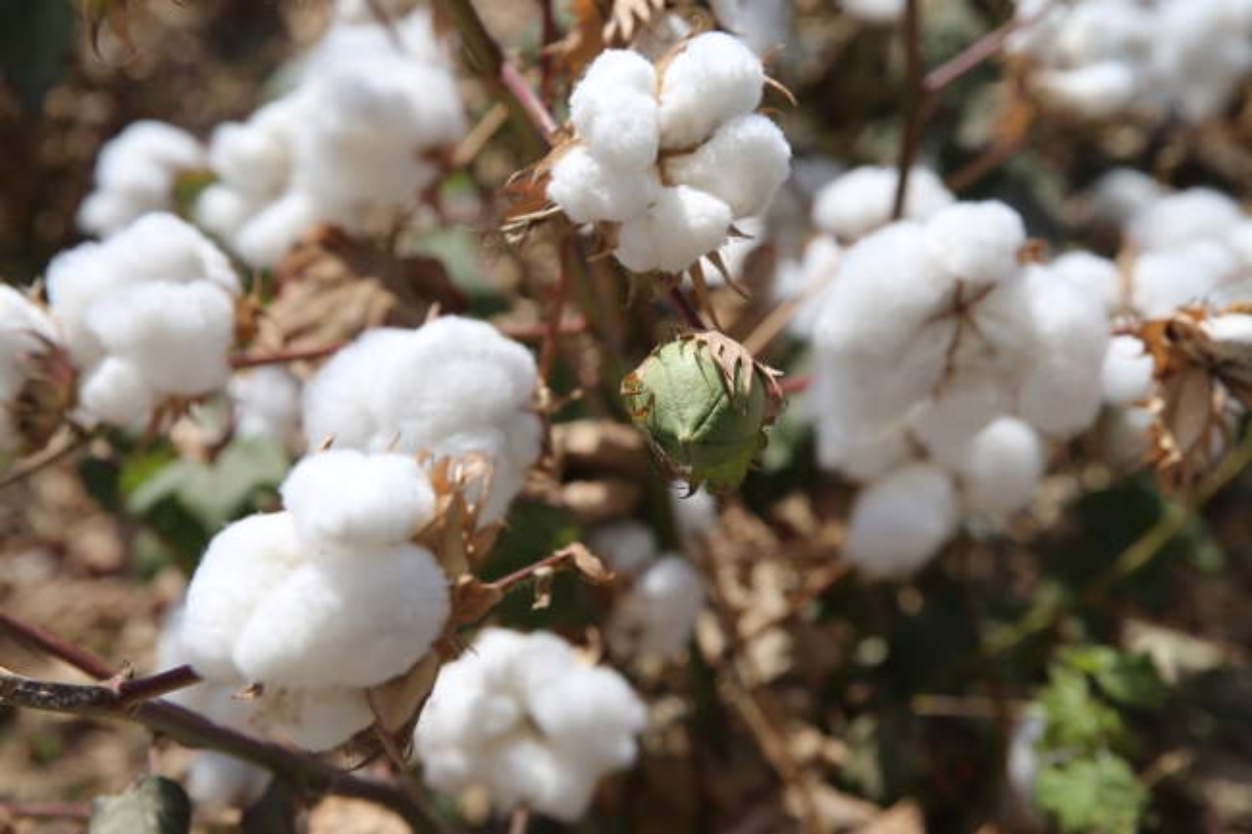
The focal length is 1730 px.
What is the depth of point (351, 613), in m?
0.339
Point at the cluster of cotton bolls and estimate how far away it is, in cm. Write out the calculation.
Location: (948, 376)
Edge pixels: (879, 573), (1006, 207)
Apparent span = √((1006 − 879)² + (573 − 207)²) = 387 px
True span ≈ 9.5 cm
Depth = focal length × true span / apparent span = 1730 × 9.5 / 387 = 42.5 cm
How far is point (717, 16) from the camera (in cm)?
42.8
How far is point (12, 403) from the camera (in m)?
0.410
